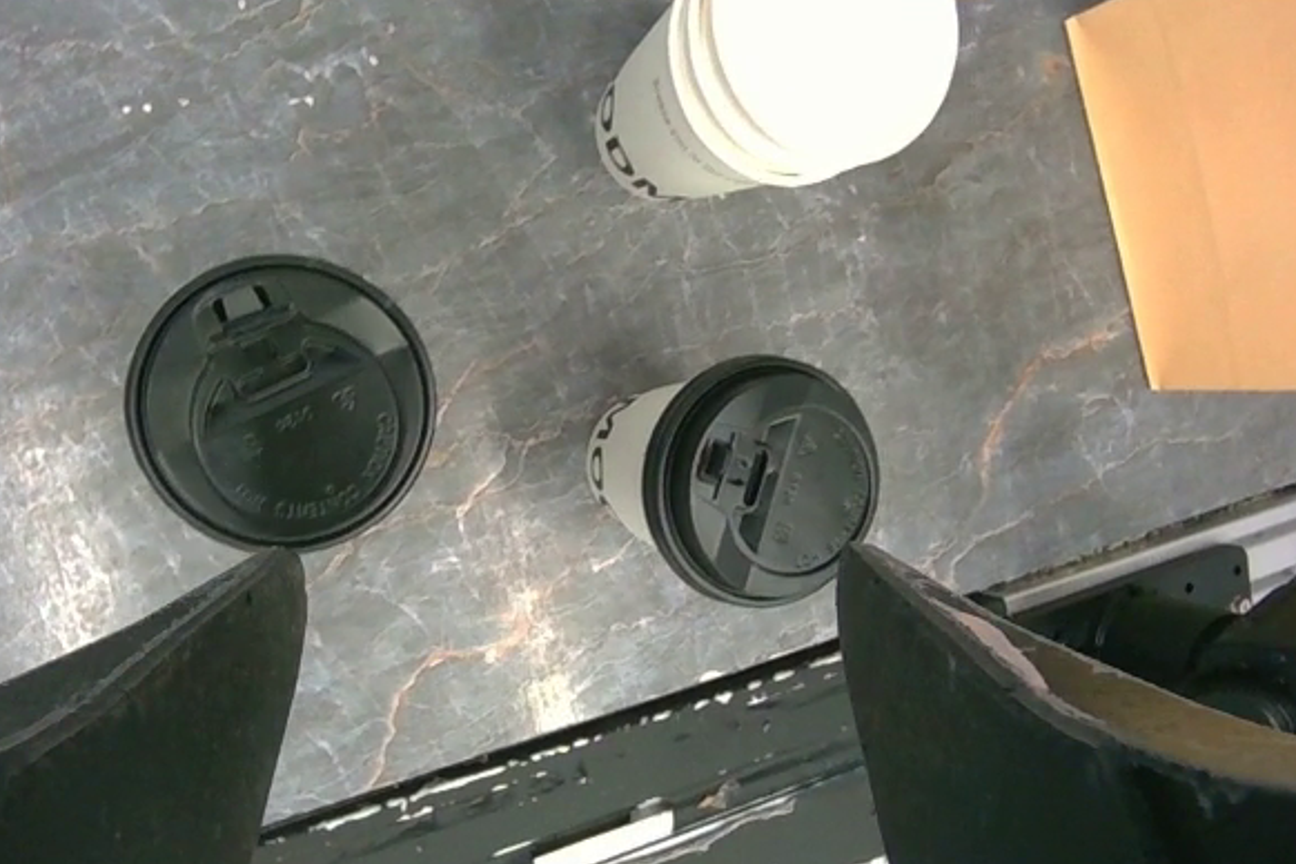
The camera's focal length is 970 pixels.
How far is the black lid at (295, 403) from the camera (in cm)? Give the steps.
Real span ≈ 8.5 cm
Endpoints: (128, 403), (433, 403)
Span in pixels = 433 - 128 = 305 px
Depth = focal length · real span / span in pixels = 970 · 8.5 / 305 = 27.0 cm
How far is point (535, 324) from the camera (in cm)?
42.4
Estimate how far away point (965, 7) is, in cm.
48.8
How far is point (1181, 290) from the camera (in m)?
0.507
